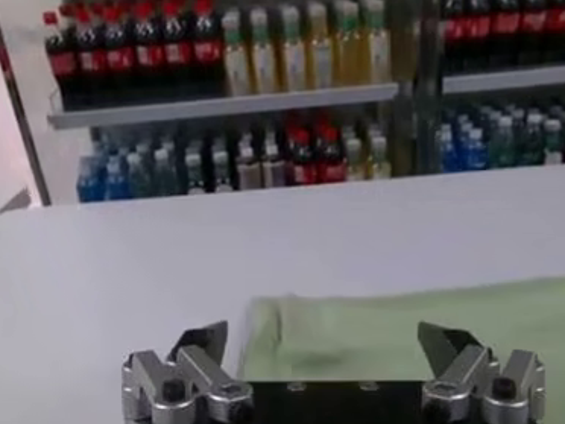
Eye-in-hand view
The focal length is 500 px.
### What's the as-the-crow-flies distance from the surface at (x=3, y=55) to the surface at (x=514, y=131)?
approx. 4.3 feet

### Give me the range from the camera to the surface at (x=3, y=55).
approx. 3.7 feet

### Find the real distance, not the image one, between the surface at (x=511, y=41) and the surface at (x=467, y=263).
approx. 3.6 feet

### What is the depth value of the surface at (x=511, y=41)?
approx. 4.2 feet

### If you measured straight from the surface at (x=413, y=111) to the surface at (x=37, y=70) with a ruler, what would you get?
approx. 3.8 feet

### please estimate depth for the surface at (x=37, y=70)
approx. 5.1 feet

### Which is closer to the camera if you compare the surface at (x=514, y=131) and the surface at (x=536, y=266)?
the surface at (x=536, y=266)

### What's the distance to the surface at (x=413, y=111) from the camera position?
approx. 4.1 feet

